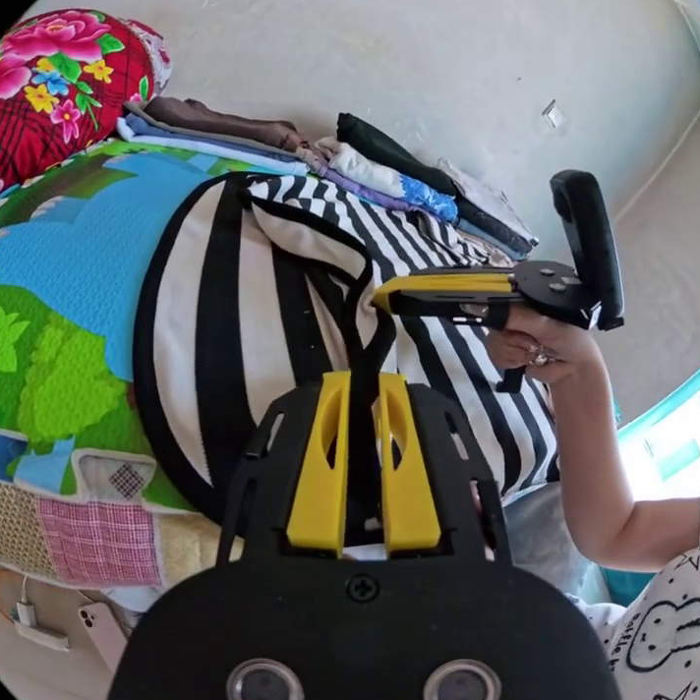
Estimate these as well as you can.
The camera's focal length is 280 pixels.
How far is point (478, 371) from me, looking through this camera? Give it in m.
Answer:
Roughly 0.386 meters
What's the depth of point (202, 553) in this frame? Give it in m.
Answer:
Roughly 0.152 meters
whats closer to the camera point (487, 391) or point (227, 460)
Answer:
Point (227, 460)
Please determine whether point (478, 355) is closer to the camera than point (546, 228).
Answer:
Yes
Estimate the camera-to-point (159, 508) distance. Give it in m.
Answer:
Roughly 0.131 meters
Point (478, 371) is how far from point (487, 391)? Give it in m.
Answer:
Roughly 0.037 meters
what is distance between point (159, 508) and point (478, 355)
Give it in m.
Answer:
Roughly 0.443 meters
